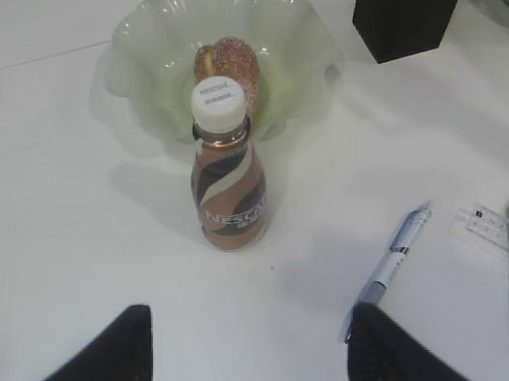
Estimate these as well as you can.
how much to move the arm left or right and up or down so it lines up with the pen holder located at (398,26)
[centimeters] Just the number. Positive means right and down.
[+14.7, -7.4]

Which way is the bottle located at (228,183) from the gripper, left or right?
left

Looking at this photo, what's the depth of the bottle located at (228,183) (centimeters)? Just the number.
32.1

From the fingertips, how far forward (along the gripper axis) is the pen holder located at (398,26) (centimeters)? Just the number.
39.9

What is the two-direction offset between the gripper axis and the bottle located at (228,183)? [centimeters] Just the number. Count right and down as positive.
[-1.3, +2.4]

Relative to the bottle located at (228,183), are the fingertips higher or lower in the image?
lower

